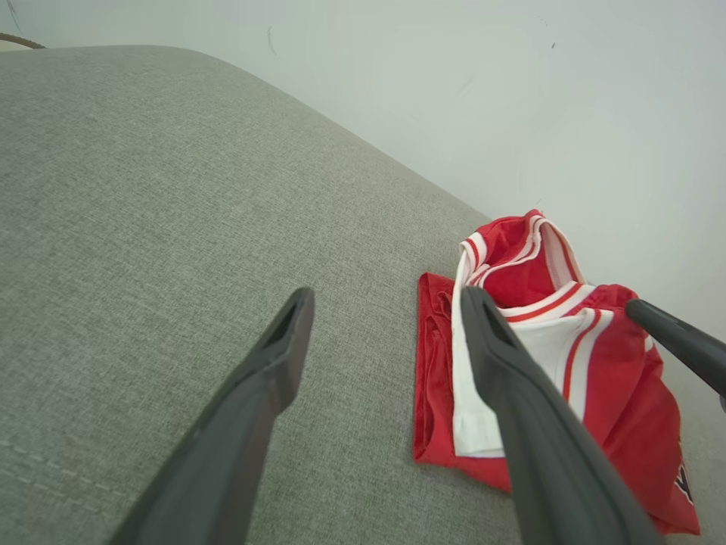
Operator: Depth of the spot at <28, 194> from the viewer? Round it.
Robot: It's about 17cm away.
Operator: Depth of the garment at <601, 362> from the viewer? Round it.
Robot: It's about 20cm away.
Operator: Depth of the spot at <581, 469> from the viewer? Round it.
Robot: It's about 6cm away.
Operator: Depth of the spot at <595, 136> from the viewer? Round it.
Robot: It's about 45cm away.
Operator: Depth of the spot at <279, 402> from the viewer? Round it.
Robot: It's about 8cm away.
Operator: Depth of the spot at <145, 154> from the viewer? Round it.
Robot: It's about 23cm away.
